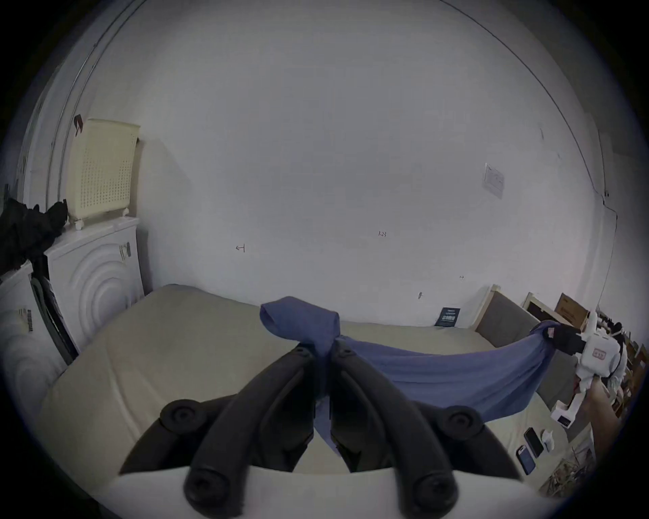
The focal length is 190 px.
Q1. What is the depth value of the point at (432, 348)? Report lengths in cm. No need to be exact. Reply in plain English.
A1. The z-distance from the camera to the point at (432, 348) is 81 cm.

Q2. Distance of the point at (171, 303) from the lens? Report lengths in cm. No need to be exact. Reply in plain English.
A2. The camera is separated from the point at (171, 303) by 68 cm.

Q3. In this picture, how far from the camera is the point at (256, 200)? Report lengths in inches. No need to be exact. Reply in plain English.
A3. The camera sees the point at (256, 200) at a depth of 31 in.

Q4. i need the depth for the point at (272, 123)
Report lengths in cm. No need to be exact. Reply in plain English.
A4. The point at (272, 123) is at a depth of 67 cm.

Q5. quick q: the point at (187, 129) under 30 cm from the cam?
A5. No

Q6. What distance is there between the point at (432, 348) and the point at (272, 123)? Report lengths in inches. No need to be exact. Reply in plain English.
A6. The segment joining the point at (432, 348) and the point at (272, 123) has a length of 51 in.

